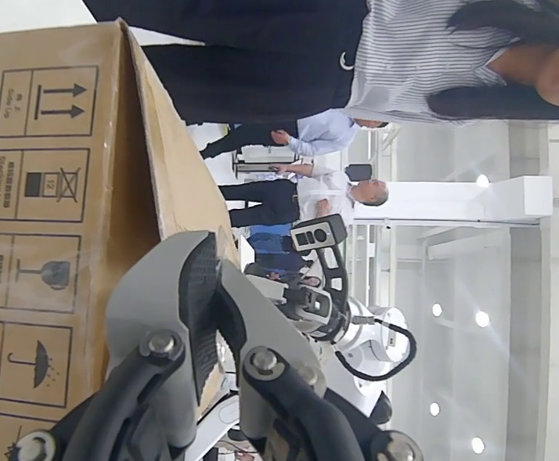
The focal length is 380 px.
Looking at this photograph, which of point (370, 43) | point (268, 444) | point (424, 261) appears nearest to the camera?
point (268, 444)

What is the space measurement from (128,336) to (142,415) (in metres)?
0.026

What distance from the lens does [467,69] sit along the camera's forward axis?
91.1 cm

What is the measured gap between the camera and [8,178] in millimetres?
146

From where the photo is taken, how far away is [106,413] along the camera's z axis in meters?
0.069

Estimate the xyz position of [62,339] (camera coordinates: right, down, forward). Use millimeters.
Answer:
(-84, 42, 131)

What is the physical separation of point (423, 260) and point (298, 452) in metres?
6.748

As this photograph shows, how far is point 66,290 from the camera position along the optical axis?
0.445 feet

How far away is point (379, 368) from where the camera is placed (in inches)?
19.08

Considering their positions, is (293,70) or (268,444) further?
(293,70)

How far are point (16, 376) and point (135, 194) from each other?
0.095 metres

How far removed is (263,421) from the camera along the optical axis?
8.5 cm

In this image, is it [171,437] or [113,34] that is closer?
[171,437]

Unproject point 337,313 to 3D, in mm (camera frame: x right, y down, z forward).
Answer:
(68, 99, 454)

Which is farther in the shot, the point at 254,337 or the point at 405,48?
the point at 405,48

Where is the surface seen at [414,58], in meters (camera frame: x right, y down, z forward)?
(0.291, -0.377, 0.900)

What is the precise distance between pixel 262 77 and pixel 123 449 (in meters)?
0.918

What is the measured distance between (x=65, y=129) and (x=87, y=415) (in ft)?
0.423

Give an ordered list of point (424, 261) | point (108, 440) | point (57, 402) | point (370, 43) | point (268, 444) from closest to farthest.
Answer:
point (108, 440), point (268, 444), point (57, 402), point (370, 43), point (424, 261)

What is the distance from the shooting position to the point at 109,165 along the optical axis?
152 millimetres

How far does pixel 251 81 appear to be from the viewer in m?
0.894

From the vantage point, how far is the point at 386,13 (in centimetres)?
85.7

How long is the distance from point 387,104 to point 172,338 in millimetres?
1007
